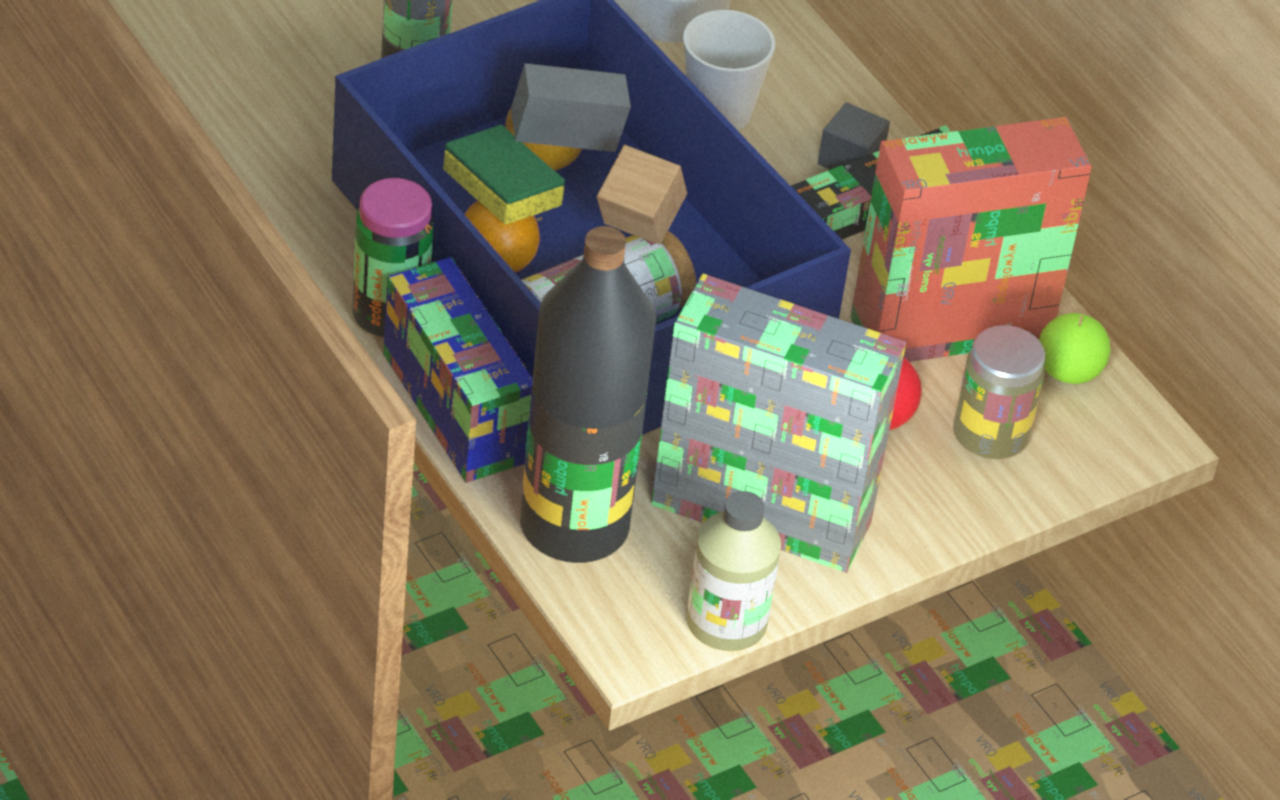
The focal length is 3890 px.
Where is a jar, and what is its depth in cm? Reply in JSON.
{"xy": [999, 392], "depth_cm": 311.5}
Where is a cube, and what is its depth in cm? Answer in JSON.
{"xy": [851, 136], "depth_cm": 336.6}
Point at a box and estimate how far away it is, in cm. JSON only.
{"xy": [458, 368], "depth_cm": 306.8}
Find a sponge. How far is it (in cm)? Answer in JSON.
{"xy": [503, 174], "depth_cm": 321.7}
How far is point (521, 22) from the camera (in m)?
3.33
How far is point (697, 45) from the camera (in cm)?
341.2
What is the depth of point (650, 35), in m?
3.50
